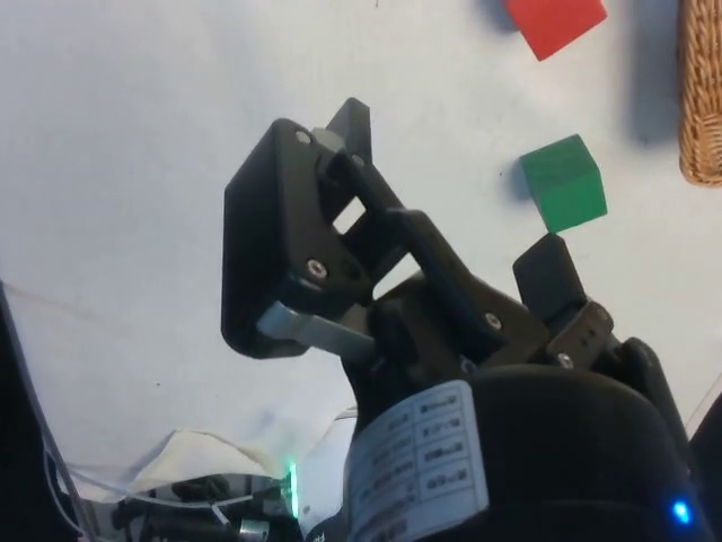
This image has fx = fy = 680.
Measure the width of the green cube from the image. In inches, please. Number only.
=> 2.1
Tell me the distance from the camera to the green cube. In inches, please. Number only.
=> 21.4
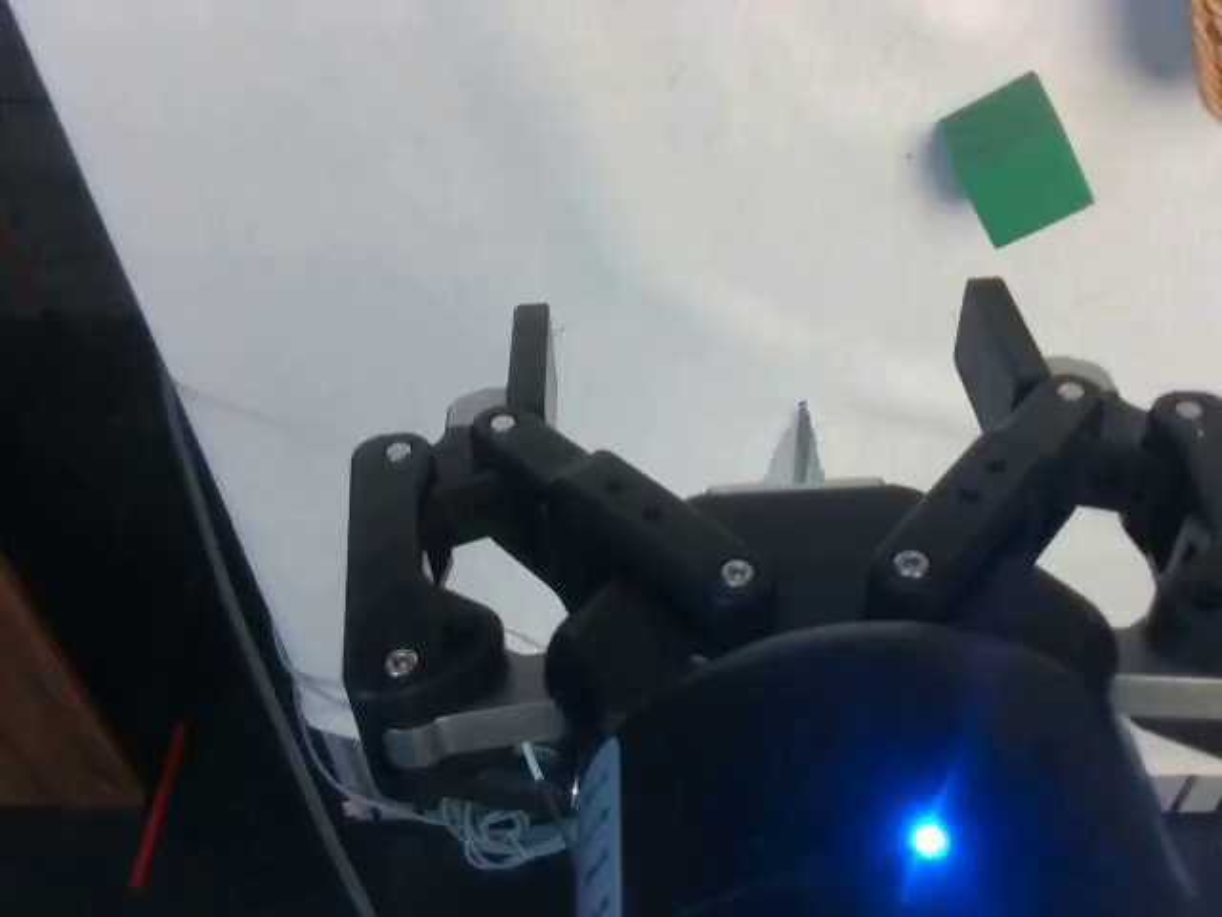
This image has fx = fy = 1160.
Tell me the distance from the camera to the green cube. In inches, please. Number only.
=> 20.9
